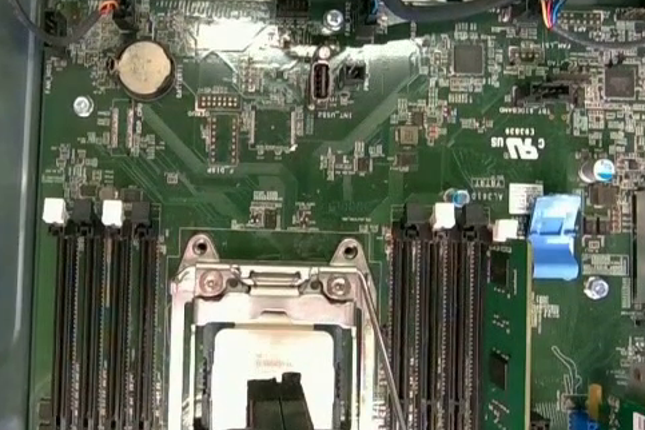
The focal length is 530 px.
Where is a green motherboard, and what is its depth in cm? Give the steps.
Pixel: (235, 130)
Opposite edges: (37, 242), (635, 251)
Apparent size = sqrt((635 - 37)**2 + (251 - 242)**2) = 598 px
Real size ~ 22.5 cm
Depth = focal length * real size / apparent size = 530 * 22.5 / 598 = 19.9 cm
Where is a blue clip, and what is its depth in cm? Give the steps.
Pixel: (552, 233)
Opposite edges: (553, 278), (554, 195)
Apparent size = sqrt((554 - 553)**2 + (278 - 195)**2) = 83 px
Real size ~ 3.0 cm
Depth = focal length * real size / apparent size = 530 * 3.0 / 83 = 19.2 cm
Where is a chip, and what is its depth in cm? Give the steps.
Pixel: (620, 74)
Opposite edges: (619, 64), (619, 98)
Apparent size = 98 - 64 = 34 px
Real size ~ 1.3 cm
Depth = focal length * real size / apparent size = 530 * 1.3 / 34 = 20.3 cm
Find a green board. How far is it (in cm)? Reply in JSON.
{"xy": [243, 160], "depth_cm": 20.0}
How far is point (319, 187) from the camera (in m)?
0.20
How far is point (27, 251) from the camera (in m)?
0.20
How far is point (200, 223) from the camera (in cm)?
19.9
